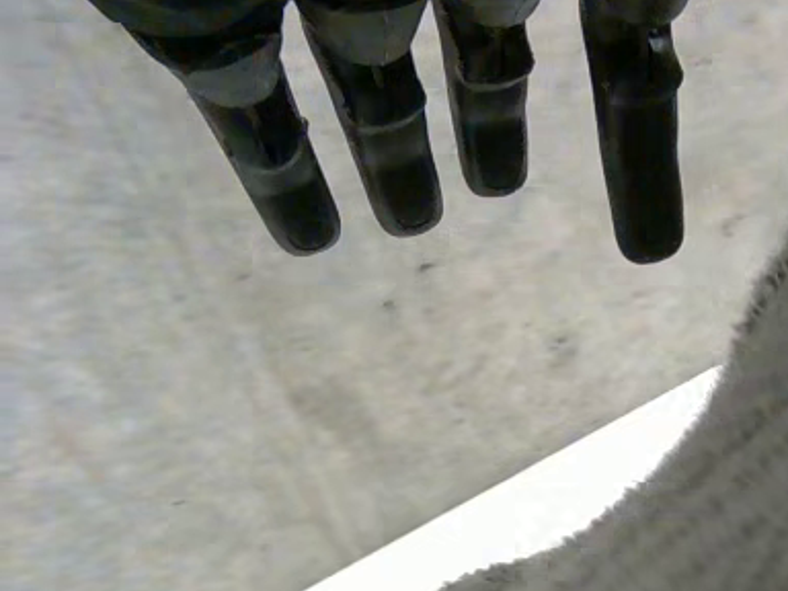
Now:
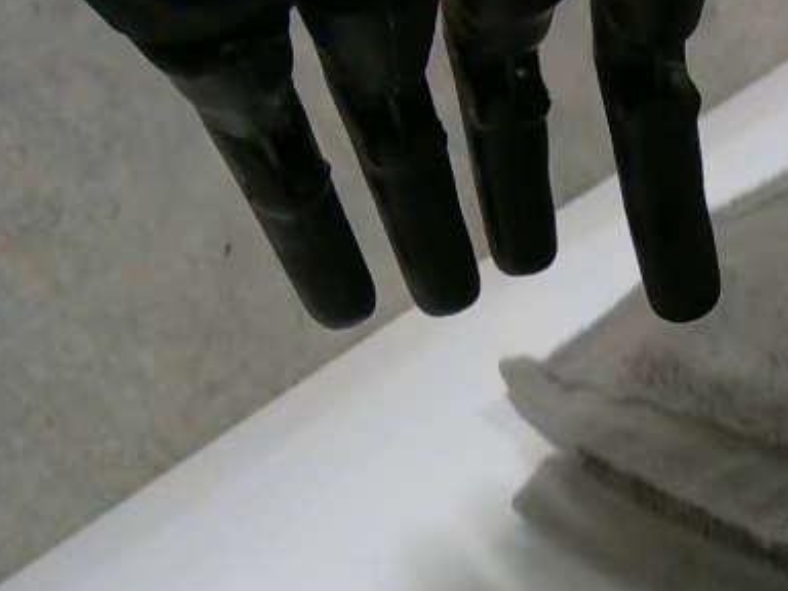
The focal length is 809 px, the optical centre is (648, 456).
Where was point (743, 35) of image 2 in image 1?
[605, 374]
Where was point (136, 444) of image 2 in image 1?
out of view
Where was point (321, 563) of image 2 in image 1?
out of view
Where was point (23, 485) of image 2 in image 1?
out of view
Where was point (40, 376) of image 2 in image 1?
out of view
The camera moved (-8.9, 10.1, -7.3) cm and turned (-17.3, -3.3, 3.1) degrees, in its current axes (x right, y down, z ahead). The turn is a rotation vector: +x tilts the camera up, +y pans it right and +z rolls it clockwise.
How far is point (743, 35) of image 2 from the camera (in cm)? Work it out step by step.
In image 1: (605, 374)
Lens distortion: small
Without the rotation = (605, 374) rotated by (17.3, 3.3, -3.1) degrees = (639, 113)
Parallax in x = 639 - 743 = -104 px
Pixels from centre = 639 - 648 = -9 px
Depth = (focal length · move right - pixels from centre · move ahead) / parallax = (809 · (-8.9) - (-9) · (-7.3)) / (-104) = (-7200.1 - 65.7) / (-104) = -7265.8 / (-104) = 69.9 cm
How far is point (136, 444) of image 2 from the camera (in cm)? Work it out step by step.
In image 1: out of view, so can't triangulate
Depth by eye ≈ 54.3 cm
